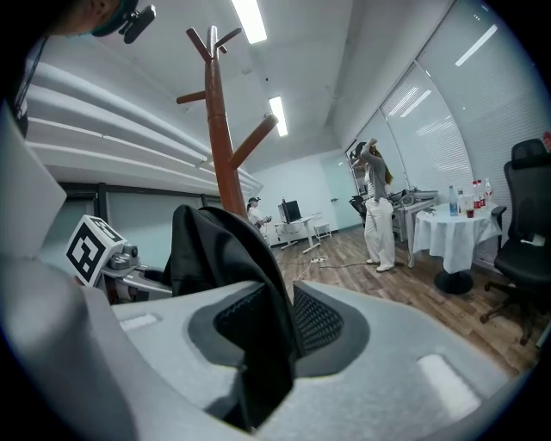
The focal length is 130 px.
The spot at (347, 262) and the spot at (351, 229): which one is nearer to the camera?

The spot at (347, 262)

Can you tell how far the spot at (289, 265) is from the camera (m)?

2.59 meters

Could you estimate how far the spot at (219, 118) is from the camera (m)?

0.17 meters

